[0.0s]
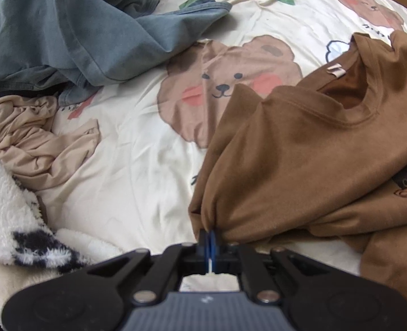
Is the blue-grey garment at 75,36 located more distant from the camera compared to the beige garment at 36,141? no
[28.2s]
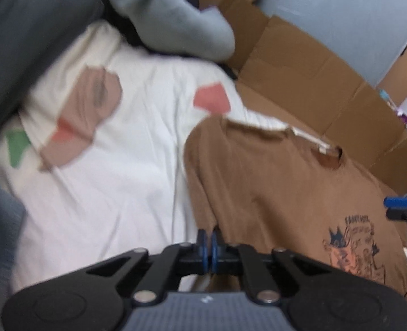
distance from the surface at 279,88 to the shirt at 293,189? 34.1 centimeters
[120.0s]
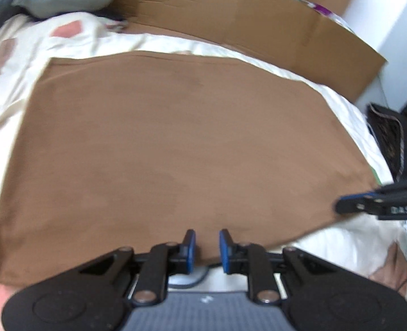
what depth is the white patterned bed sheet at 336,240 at 18.9 centimeters
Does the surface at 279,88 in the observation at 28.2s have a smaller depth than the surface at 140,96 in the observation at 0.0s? no
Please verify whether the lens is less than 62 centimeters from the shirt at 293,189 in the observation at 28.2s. yes
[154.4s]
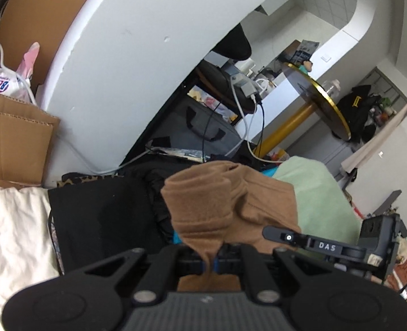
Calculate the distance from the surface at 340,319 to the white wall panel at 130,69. 38.4 centimeters
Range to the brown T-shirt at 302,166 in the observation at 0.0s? 13.0 centimeters
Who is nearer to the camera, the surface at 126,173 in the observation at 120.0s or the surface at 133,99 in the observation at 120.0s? the surface at 126,173 in the observation at 120.0s
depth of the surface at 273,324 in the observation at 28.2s 4.2 centimeters
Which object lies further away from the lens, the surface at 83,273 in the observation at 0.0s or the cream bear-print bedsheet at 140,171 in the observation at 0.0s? the cream bear-print bedsheet at 140,171 in the observation at 0.0s
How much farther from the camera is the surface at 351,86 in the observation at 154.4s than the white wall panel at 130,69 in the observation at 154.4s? 155.1 centimeters
